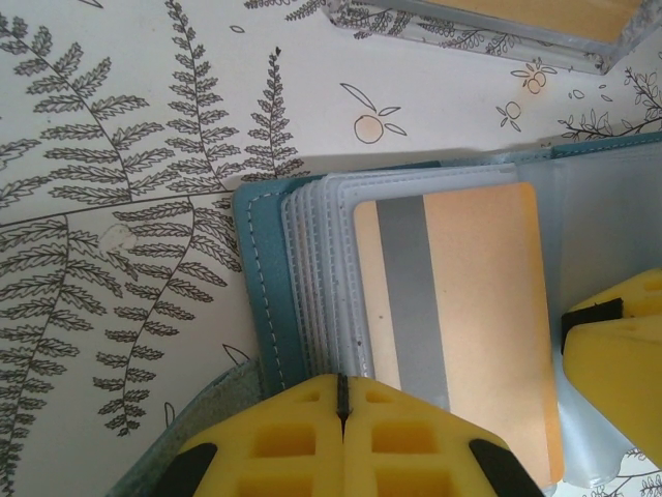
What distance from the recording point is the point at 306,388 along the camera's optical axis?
3.25 inches

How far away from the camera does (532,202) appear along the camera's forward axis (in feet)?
0.361

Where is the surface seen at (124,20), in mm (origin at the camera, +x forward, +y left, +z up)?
(88, 47, 51)

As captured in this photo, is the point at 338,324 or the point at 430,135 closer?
the point at 338,324

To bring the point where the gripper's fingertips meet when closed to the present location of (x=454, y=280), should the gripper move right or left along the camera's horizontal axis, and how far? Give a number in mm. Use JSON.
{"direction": "right", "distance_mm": 29}

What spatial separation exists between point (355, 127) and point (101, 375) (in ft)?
0.277

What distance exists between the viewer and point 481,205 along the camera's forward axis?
0.343 ft

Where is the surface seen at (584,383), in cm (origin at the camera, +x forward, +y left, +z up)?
(10.1, -6.3, -3.4)

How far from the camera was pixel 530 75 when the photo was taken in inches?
5.11

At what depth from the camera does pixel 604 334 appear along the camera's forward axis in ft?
0.312

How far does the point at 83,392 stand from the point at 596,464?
15.0cm

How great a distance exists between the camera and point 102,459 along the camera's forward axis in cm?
8.6

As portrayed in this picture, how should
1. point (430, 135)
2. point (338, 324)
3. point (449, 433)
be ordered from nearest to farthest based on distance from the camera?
1. point (449, 433)
2. point (338, 324)
3. point (430, 135)

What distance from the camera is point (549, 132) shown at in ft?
0.435

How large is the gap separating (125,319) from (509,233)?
0.097 meters

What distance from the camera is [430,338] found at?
0.101 meters

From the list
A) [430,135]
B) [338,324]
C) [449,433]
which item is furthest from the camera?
[430,135]

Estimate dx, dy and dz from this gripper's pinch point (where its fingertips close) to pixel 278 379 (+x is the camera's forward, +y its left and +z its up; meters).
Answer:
(0.002, 0.015, 0.004)

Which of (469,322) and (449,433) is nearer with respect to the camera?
(449,433)

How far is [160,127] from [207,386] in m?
0.060

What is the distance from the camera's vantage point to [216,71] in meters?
0.095

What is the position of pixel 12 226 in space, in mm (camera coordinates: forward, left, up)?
(81, 65, 5)

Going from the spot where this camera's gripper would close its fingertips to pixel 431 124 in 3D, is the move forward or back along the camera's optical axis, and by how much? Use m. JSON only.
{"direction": "forward", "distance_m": 0.023}

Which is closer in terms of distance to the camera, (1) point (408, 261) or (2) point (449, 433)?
(2) point (449, 433)

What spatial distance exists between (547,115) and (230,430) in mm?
133

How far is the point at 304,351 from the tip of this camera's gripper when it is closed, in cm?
1.4

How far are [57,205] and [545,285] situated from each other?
0.128 m
